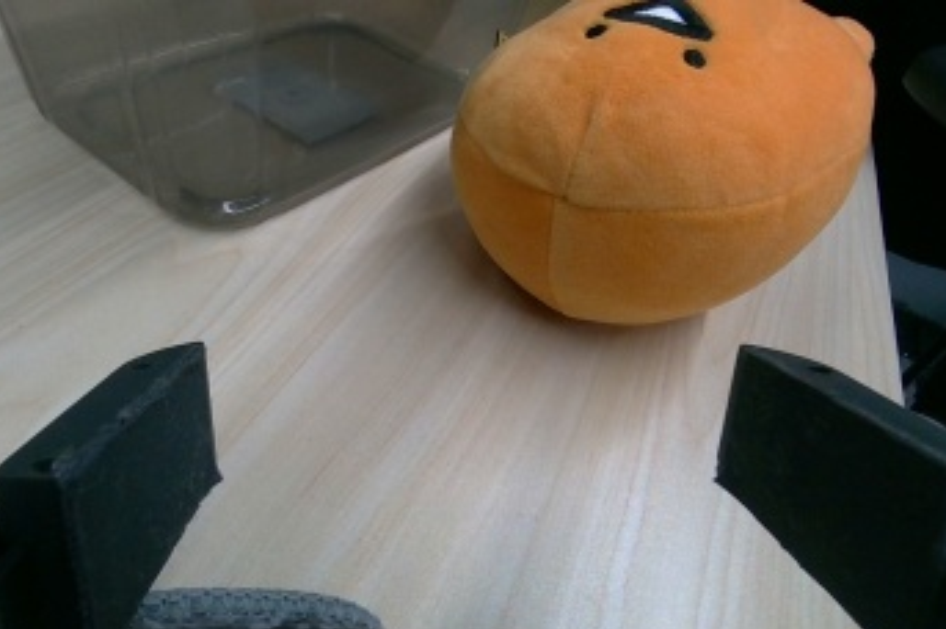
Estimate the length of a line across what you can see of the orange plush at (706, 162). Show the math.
Real size: about 11.4 cm
Opposite edges: (453, 162), (861, 162)
Size in the image = 861 - 453 = 408 px
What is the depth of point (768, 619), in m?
0.155
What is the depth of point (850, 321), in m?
0.242
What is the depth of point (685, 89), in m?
0.146
